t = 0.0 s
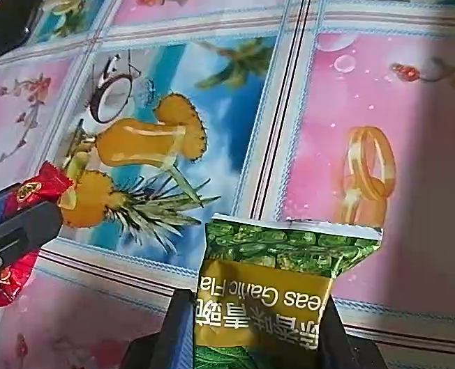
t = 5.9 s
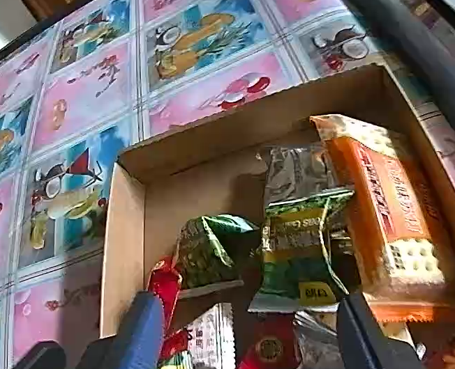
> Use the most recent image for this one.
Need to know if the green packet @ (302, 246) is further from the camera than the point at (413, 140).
no
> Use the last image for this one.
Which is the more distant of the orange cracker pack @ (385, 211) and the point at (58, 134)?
Measured from the camera, the farther of the orange cracker pack @ (385, 211) and the point at (58, 134) is the point at (58, 134).
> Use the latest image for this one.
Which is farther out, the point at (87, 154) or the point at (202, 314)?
Measured from the camera, the farther of the point at (87, 154) and the point at (202, 314) is the point at (87, 154).
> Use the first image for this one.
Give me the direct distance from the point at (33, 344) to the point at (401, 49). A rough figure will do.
A string stretched from the point at (33, 344) to the point at (401, 49) would measure 236 mm.
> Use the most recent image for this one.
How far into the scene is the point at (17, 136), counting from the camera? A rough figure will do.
The point at (17, 136) is at a depth of 474 mm.
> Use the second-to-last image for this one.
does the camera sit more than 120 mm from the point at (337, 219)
yes
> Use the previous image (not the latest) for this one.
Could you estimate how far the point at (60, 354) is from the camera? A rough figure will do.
The point at (60, 354) is at a depth of 192 mm.
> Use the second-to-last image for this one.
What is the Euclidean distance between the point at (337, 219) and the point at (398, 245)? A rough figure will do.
The point at (337, 219) and the point at (398, 245) are 26 mm apart.
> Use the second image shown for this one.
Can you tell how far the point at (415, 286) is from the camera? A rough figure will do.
The camera depth at the point at (415, 286) is 174 mm.
